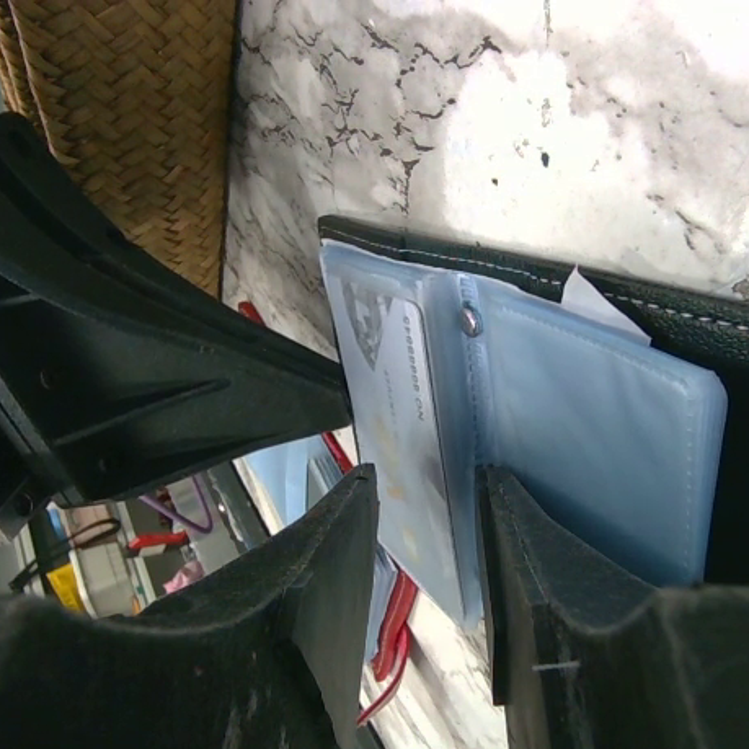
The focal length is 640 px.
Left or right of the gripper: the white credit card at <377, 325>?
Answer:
left
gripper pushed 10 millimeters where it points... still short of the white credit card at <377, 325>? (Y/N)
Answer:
Y
